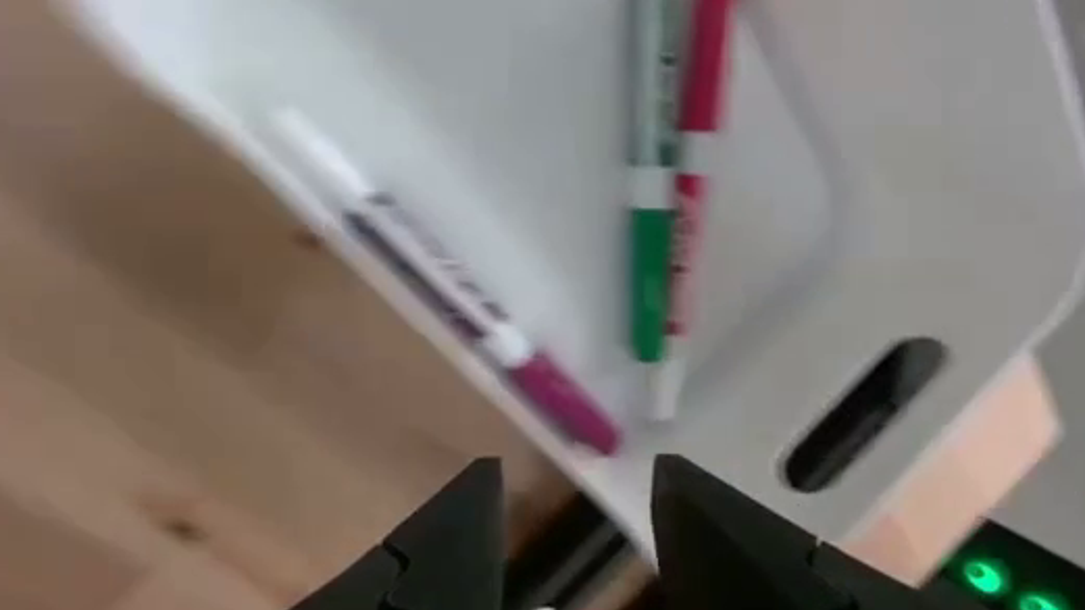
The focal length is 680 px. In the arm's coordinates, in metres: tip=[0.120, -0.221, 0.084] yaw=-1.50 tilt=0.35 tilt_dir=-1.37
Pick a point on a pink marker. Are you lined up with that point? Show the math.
Pink marker: pixel (436, 273)
Where the gripper would land: (440, 332)
Gap right in the picture ~ -0.002 m
Gap up in the picture ~ 0.018 m
Picture right, in the arm's axes = (cos(yaw), sin(yaw)) = (cos(-1.50), sin(-1.50)) = (0.071, -0.997)
Picture up, in the arm's axes = (-sin(yaw), cos(yaw)) = (0.997, 0.071)
Move = gap right * picture right + gap up * picture up = -0.002 * (0.071, -0.997) + 0.018 * (0.997, 0.071) = (0.018, 0.003) m
Goal = tip + move = (0.120, -0.221) + (0.018, 0.003) = (0.138, -0.218) m
Length of the move = sqrt(0.018**2 + 0.003**2) = 0.018 m
Lined up (within 0.02 m)? 0.018 < 0.02, so yes
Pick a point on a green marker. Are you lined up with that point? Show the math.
Green marker: pixel (648, 146)
Where the gripper would land: (440, 332)
Gap right in the picture ~ 0.060 m
Gap up in the picture ~ 0.052 m
Picture right, in the arm's axes = (cos(yaw), sin(yaw)) = (cos(-1.50), sin(-1.50)) = (0.071, -0.997)
Picture up, in the arm's axes = (-sin(yaw), cos(yaw)) = (0.997, 0.071)
Move = gap right * picture right + gap up * picture up = 0.060 * (0.071, -0.997) + 0.052 * (0.997, 0.071) = (0.056, -0.056) m
Goal = tip + move = (0.120, -0.221) + (0.056, -0.056) = (0.176, -0.277) m
Length of the move = sqrt(0.056**2 + (-0.056)**2) = 0.079 m
Lined up (within 0.02 m)? 0.079 >= 0.02, so no
